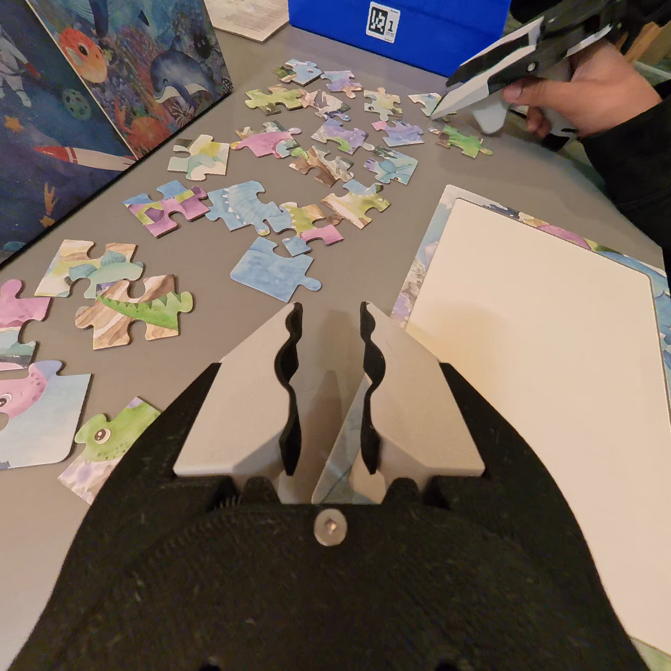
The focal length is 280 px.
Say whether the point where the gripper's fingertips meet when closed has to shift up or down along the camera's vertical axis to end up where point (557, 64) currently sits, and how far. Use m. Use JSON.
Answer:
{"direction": "up", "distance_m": 0.246}

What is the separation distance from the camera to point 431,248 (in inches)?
9.32

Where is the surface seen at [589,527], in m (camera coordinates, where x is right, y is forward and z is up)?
(0.138, 0.154, -0.105)

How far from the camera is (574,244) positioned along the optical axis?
26.2 centimetres

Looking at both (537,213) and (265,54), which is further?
(265,54)

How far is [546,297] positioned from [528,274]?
25mm

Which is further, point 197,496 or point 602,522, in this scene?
point 602,522

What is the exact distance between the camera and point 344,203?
0.248m

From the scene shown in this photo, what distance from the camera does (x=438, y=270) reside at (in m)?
0.227

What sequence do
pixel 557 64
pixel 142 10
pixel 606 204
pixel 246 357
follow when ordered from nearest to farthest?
pixel 246 357
pixel 142 10
pixel 557 64
pixel 606 204

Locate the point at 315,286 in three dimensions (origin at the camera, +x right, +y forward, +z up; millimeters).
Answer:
(-15, 204, 36)

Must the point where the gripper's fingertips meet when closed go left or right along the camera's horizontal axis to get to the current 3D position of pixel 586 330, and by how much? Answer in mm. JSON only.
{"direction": "right", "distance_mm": 193}

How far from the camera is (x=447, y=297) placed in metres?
0.215

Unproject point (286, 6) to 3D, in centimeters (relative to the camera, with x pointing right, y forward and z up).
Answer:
(-7.4, 42.5, 49.6)

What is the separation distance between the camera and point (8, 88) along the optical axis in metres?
0.164

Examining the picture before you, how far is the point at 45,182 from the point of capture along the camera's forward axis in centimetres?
18.7

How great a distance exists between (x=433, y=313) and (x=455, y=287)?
35 mm

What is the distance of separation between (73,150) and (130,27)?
4.20 inches

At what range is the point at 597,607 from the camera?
44 mm

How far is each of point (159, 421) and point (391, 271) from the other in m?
0.186

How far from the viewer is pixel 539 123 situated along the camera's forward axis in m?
0.321

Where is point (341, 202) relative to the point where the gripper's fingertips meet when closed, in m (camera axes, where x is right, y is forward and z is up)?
(0.006, 0.095, 0.102)

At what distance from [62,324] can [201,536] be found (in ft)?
0.618

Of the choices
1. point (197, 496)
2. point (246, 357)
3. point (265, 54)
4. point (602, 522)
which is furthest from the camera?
point (265, 54)

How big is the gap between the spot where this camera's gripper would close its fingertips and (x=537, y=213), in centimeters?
25.8

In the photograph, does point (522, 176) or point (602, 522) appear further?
point (522, 176)

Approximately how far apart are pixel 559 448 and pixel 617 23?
35.7 centimetres
